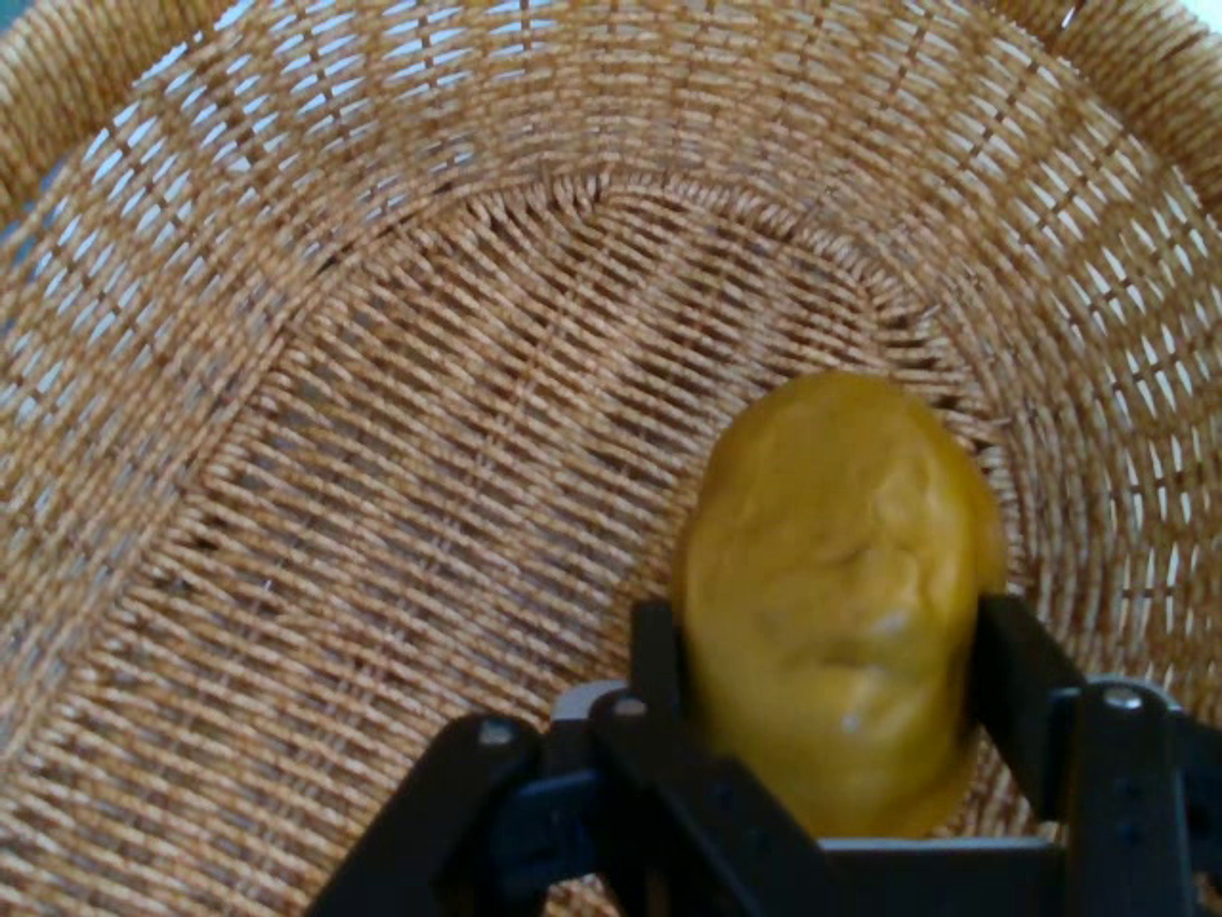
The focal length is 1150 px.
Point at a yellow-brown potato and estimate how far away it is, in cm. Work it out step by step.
Location: (842, 549)
Edge pixels: (679, 576), (972, 629)
Size in the image = √((972 - 679)² + (629 - 576)²) = 298 px
Real size ≈ 4.3 cm
Depth = focal length × real size / size in the image = 1150 × 4.3 / 298 = 16.6 cm
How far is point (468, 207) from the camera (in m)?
0.281
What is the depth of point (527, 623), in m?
0.244
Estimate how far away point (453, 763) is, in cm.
12.6
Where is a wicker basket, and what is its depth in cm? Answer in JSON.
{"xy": [396, 300], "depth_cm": 27.1}
